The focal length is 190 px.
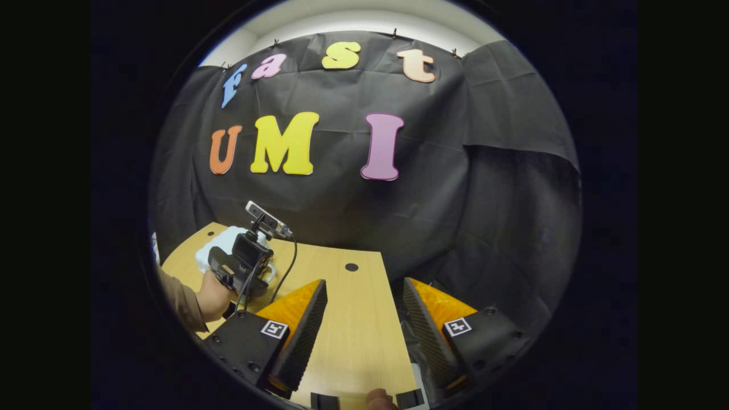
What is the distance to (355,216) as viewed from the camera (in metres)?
0.791

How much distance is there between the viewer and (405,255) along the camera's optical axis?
86.1 cm

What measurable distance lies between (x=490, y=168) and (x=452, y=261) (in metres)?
0.581

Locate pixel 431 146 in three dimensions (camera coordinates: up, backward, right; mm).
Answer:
(317, -733, 290)

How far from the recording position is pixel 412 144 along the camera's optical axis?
2.320 ft

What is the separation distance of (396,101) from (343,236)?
74.8 cm

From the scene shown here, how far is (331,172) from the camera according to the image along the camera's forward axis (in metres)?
0.721

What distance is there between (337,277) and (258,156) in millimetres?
721

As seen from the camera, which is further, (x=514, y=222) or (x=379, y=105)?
(x=379, y=105)

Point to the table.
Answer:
(353, 342)

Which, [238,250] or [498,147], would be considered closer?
[238,250]

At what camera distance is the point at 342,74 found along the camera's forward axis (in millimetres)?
619

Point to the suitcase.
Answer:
[220, 245]

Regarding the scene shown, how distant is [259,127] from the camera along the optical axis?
67.3 centimetres

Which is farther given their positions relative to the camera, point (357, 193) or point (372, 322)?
point (357, 193)

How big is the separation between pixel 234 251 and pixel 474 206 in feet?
3.070

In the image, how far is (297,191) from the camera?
2.456ft

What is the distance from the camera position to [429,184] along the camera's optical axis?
2.563ft

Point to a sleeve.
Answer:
[176, 296]

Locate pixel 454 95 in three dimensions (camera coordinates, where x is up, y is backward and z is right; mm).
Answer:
(666, -675, 450)
